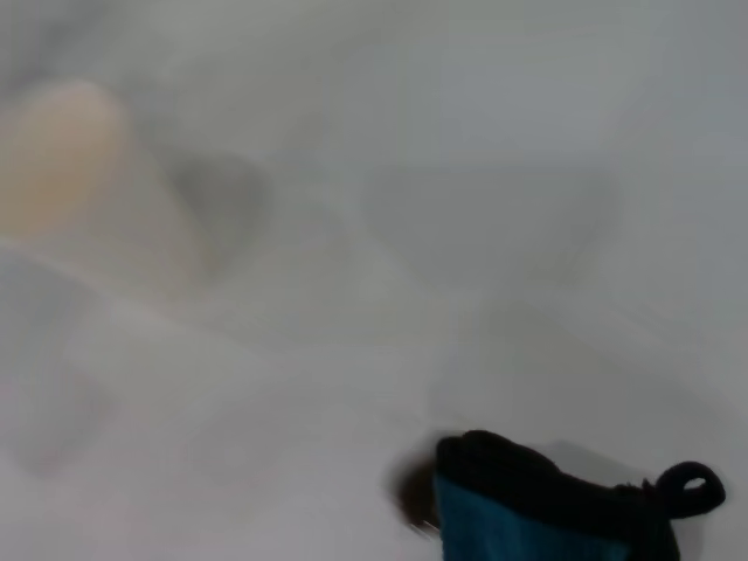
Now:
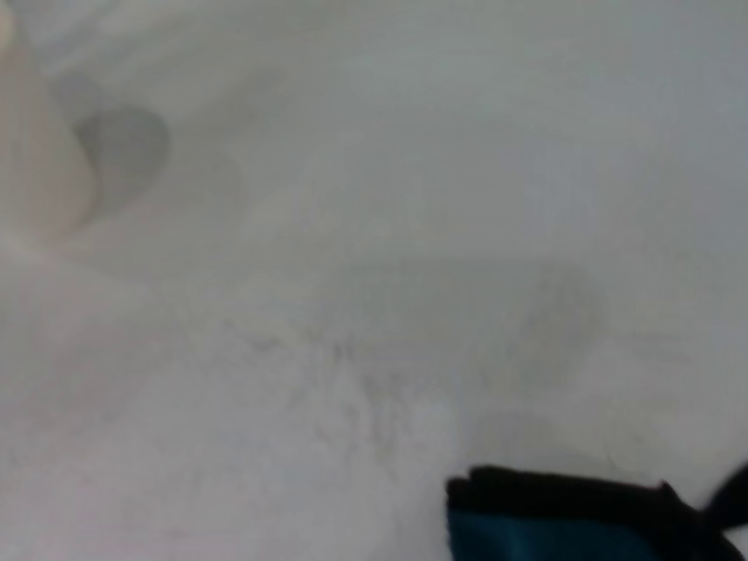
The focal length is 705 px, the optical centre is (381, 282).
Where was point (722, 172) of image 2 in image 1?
out of view
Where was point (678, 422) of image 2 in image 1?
out of view
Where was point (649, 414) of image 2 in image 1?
out of view
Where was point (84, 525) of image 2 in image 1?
out of view
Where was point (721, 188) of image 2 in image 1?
out of view
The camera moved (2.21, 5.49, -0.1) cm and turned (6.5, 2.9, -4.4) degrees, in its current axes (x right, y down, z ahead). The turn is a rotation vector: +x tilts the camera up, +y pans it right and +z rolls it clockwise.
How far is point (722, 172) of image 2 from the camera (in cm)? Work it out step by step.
Match in image 1: out of view, so can't triangulate
Depth ≈ 29.5 cm
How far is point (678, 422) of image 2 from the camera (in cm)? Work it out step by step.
Match in image 1: out of view, so can't triangulate
Depth ≈ 24.8 cm
